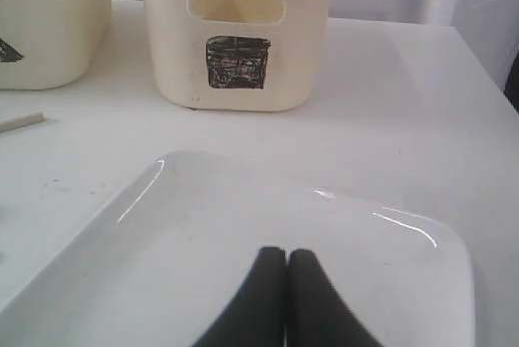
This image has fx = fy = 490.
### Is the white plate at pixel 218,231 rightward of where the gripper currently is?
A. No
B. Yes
A.

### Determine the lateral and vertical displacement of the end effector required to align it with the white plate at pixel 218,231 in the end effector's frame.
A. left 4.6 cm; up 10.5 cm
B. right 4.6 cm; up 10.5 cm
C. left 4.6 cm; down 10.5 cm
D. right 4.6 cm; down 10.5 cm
C.

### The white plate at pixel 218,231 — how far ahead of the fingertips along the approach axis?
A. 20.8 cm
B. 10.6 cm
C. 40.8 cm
A.

